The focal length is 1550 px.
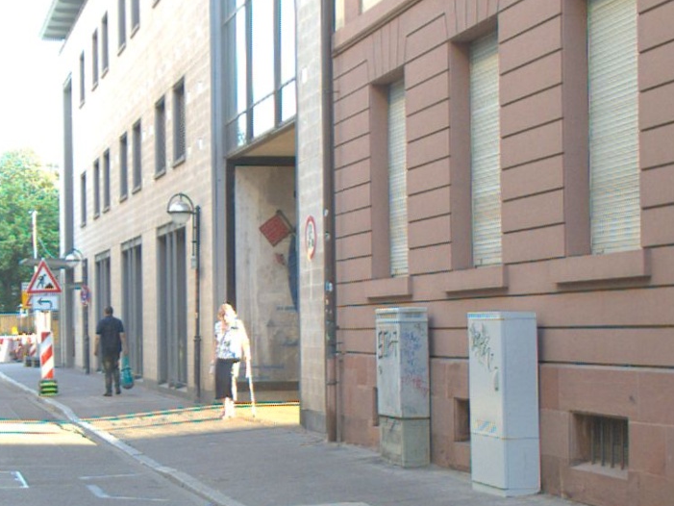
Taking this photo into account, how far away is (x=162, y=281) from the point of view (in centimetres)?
3399

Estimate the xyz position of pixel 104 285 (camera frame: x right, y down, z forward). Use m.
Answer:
(-6.54, 0.86, 43.40)

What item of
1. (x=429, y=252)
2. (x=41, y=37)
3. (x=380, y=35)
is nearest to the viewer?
(x=429, y=252)

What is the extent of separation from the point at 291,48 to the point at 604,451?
34.1 ft

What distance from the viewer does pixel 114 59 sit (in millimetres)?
40474

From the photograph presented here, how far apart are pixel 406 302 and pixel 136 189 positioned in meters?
20.7

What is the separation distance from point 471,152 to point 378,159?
8.93 feet

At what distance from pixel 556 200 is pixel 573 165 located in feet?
1.09

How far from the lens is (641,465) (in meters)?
11.5

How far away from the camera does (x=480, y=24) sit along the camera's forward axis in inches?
588

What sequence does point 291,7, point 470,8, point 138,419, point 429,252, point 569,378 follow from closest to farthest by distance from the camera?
point 569,378, point 470,8, point 429,252, point 291,7, point 138,419

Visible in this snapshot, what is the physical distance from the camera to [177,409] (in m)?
26.6

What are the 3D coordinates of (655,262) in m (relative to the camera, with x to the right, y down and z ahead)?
(2.25, 0.07, 11.51)

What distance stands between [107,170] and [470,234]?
94.7 ft

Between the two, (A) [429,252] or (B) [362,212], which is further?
(B) [362,212]

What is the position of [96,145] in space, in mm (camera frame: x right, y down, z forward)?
(-6877, -2955, 44331)

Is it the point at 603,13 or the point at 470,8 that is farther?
the point at 470,8

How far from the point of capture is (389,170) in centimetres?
1826

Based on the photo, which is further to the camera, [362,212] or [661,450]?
[362,212]

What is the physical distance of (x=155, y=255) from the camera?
1342 inches

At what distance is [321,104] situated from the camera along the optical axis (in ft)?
66.9

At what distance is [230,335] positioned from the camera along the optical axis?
24292 mm

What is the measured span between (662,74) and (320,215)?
9478 mm
